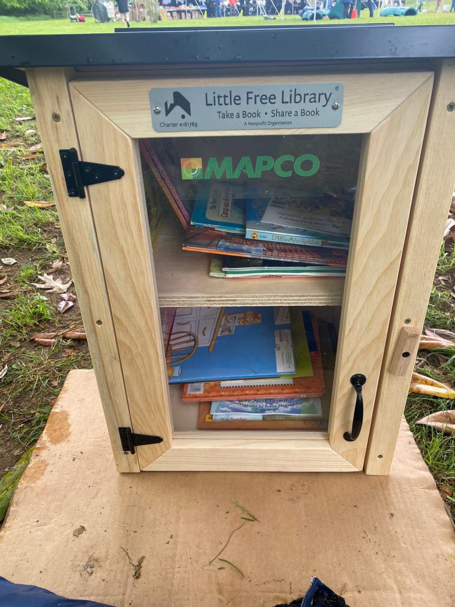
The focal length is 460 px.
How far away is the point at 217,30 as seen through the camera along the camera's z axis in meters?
0.52

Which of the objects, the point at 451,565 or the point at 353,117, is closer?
the point at 353,117

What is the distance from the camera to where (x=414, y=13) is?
1.78 feet

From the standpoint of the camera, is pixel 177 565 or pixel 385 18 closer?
pixel 385 18

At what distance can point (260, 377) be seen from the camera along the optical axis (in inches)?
37.1

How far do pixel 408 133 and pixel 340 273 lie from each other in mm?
250

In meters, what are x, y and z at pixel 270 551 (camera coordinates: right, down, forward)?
(0.08, 0.44, 0.82)

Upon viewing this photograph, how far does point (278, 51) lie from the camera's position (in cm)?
51

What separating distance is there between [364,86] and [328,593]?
66 cm

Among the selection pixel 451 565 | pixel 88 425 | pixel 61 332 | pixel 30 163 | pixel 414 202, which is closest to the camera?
pixel 414 202

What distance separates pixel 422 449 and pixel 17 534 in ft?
2.81

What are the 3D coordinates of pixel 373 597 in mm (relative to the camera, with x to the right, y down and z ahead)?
(236, 476, 752)

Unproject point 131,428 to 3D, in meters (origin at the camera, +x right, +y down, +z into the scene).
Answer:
(-0.18, 0.23, 0.87)

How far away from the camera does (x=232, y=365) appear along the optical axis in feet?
3.15

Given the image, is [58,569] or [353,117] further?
[58,569]

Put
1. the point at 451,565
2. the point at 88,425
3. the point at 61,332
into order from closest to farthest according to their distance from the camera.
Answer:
the point at 451,565, the point at 88,425, the point at 61,332

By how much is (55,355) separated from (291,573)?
0.91m

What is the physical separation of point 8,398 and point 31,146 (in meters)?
1.67

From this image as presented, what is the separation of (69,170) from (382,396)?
0.62m

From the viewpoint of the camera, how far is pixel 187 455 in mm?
908

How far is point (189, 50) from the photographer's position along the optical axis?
0.51 metres

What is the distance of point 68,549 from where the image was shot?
829mm

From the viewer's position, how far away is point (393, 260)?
2.22ft
